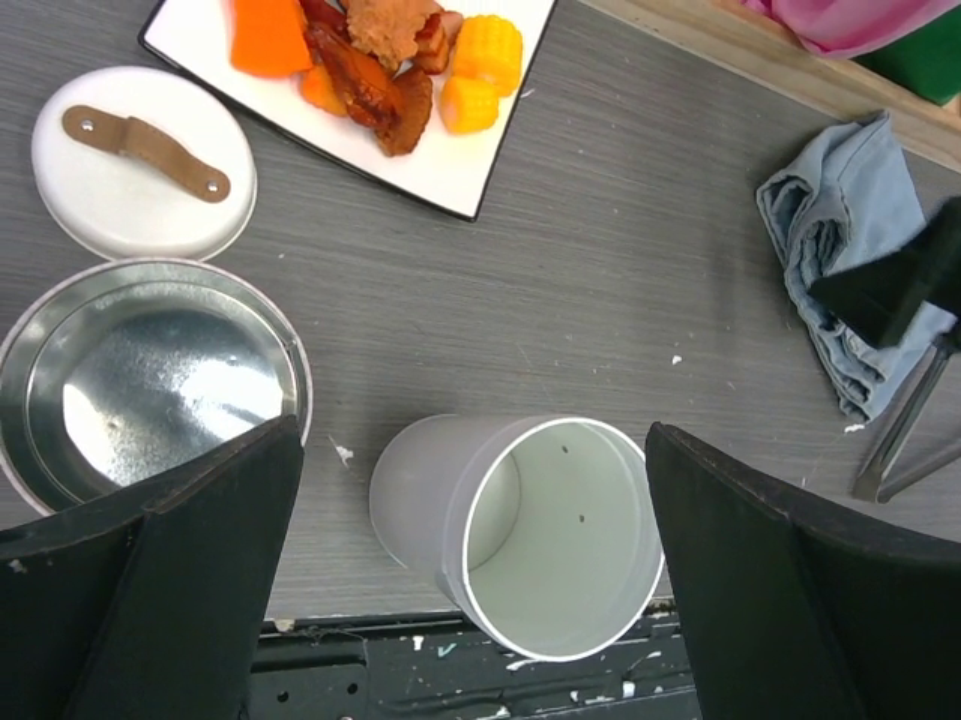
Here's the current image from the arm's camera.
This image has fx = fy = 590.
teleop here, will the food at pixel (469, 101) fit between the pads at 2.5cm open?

Nope

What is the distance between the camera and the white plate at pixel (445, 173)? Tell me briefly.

I'd say 38.8cm.

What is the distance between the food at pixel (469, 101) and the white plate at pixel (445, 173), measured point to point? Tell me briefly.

Straight line: 4.7cm.

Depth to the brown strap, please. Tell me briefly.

Estimated at 28.9cm.

